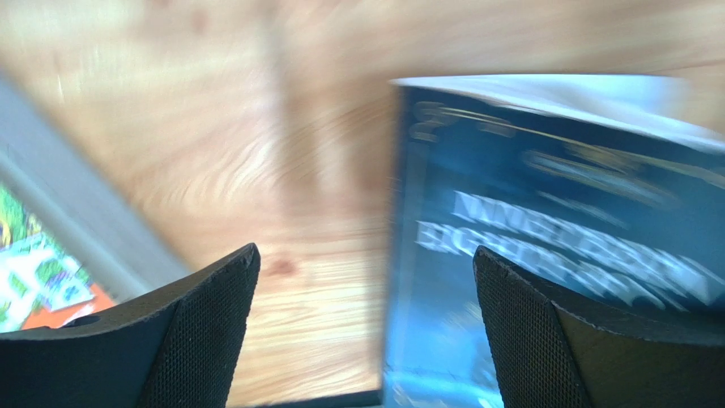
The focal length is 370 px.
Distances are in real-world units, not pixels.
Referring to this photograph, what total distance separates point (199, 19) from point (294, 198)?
10.0cm

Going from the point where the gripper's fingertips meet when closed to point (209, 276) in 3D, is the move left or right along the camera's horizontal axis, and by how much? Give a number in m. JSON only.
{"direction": "left", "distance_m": 0.045}

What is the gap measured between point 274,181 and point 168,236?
0.250ft

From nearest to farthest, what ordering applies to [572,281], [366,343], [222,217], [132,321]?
[132,321]
[572,281]
[222,217]
[366,343]

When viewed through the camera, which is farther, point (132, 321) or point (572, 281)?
point (572, 281)

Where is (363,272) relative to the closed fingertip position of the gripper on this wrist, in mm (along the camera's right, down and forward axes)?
(-2, 22, 83)

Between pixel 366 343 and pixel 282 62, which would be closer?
pixel 282 62

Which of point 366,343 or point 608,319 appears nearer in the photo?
point 608,319

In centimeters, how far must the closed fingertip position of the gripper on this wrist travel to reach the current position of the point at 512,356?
6.5

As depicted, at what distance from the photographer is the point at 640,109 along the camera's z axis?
193 mm

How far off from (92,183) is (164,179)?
41mm

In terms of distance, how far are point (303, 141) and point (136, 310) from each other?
132 millimetres

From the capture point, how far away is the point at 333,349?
10.15 inches

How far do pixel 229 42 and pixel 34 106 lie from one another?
0.363ft

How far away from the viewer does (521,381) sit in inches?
4.02

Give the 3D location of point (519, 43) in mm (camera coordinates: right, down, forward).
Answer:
(75, -81, 180)

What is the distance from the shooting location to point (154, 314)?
7.9 centimetres

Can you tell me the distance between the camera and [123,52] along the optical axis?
0.593 feet

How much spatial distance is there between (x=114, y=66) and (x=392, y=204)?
16.1 cm

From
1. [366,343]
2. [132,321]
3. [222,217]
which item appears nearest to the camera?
[132,321]

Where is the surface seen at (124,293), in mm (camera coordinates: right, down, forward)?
(-136, 48, 204)

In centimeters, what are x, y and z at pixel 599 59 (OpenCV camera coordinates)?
(11.7, -7.5, 18.3)

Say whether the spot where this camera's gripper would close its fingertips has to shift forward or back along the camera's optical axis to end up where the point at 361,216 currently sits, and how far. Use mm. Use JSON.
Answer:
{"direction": "forward", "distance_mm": 68}

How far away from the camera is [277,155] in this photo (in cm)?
20.2

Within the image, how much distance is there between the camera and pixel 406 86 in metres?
0.19

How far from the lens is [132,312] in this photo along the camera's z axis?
0.262 ft

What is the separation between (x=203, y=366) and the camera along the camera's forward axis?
9.9 cm
